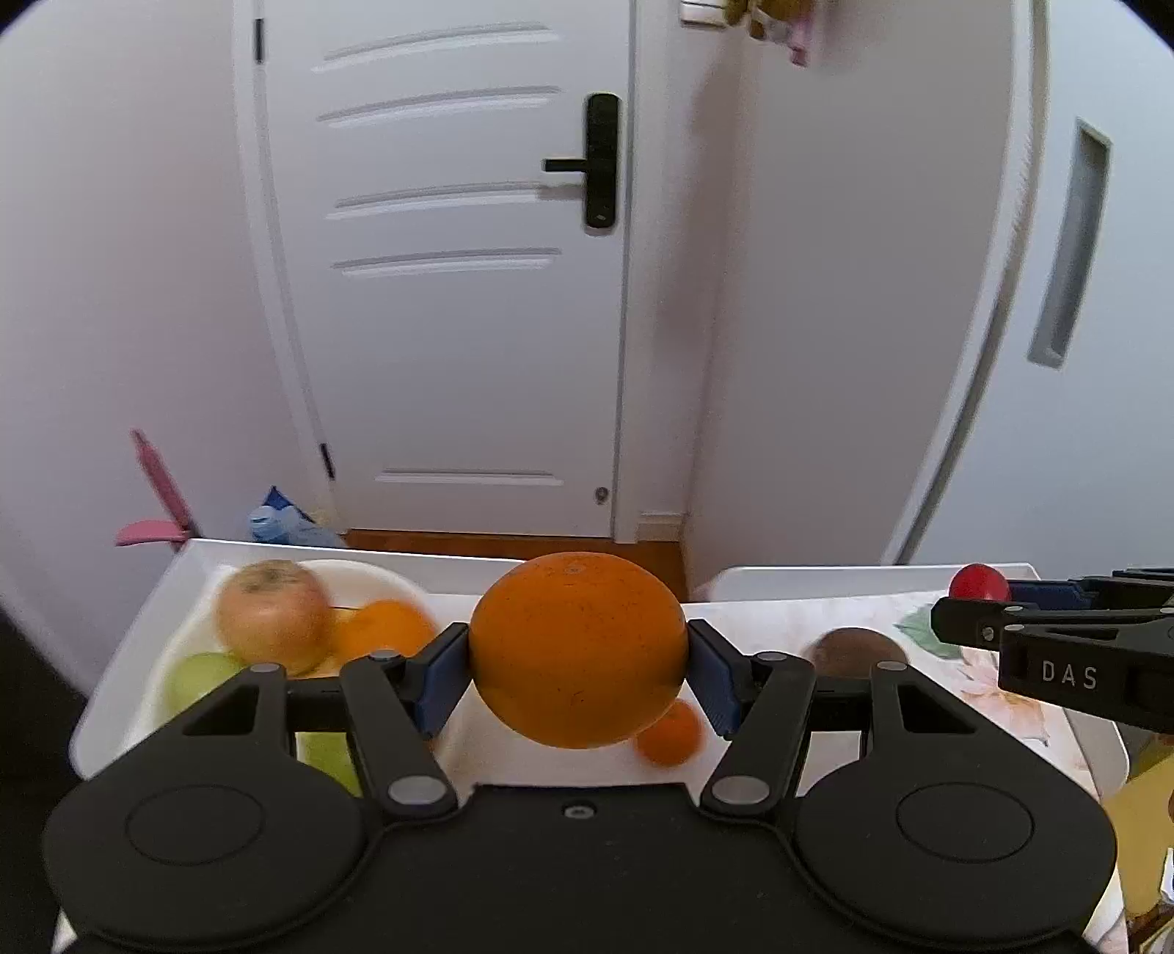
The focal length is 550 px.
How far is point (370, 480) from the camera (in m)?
1.387
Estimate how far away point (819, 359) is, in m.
0.566
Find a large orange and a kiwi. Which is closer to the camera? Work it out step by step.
Large orange: at (577, 641), depth ≈ 12.2 cm
Kiwi: at (850, 650), depth ≈ 28.3 cm
Depths: 12.2 < 28.3
Closer to the camera: large orange
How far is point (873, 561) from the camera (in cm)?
44.4
